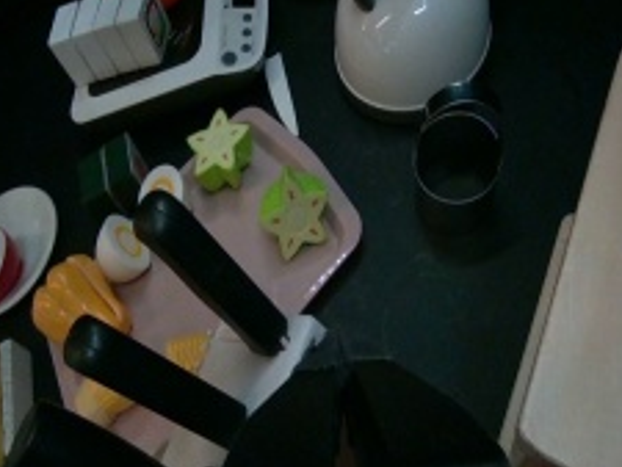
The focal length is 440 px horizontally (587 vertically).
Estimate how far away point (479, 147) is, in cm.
28.5
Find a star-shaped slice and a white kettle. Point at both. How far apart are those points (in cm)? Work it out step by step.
Star-shaped slice: at (222, 150), depth ≈ 33.0 cm
White kettle: at (413, 23), depth ≈ 28.9 cm
Difference across the image ≈ 14.7 cm
Depth difference = 33.0 − 28.9 = 4.1 cm
Straight-line distance = √(difference across the image² + depth difference²) = √(14.7² + 4.1²) = 15.3 cm
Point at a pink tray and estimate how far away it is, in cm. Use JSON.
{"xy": [161, 308], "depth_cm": 32.6}
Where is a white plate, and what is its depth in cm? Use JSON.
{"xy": [26, 214], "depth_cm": 39.3}
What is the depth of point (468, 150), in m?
0.29
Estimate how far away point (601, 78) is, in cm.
30.7
